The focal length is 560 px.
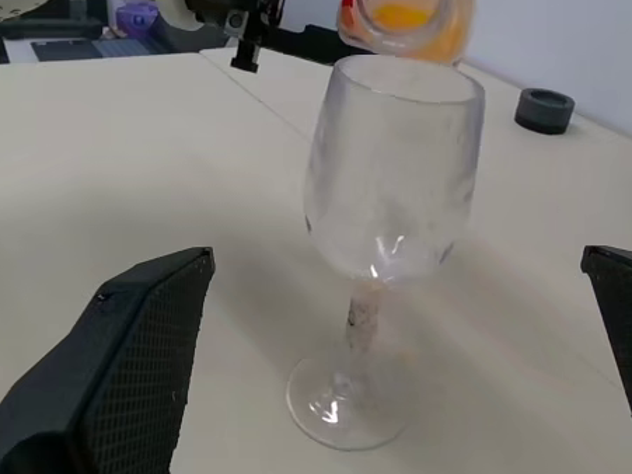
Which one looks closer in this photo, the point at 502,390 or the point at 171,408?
the point at 171,408

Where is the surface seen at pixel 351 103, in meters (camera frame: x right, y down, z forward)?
(0.012, -0.046, 0.188)

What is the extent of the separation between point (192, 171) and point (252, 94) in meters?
0.187

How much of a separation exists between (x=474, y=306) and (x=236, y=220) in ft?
0.593

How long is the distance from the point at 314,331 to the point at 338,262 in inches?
4.64

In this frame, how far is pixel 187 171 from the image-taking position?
0.464 metres

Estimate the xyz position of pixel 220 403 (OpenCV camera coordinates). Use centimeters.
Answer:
(-4.8, 8.4, 28.5)

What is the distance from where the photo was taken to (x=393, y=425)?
11.03 inches

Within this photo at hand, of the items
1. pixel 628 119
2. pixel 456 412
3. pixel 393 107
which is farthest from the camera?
pixel 628 119

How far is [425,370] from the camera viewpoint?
0.310 metres

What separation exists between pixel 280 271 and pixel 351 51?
0.168 m

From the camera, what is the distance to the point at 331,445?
0.883ft

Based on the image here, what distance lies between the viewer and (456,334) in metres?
0.335

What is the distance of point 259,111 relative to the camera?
58.3 cm

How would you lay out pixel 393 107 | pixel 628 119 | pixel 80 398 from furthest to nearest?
pixel 628 119
pixel 393 107
pixel 80 398

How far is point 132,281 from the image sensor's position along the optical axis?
0.080m

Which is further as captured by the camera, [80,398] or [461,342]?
[461,342]

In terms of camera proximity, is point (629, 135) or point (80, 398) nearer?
point (80, 398)

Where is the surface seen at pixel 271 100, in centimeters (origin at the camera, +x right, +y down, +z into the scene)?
(-4.9, -15.2, 61.0)

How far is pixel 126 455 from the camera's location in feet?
0.222

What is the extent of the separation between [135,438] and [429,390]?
9.89 inches

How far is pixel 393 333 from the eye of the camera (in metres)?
0.332
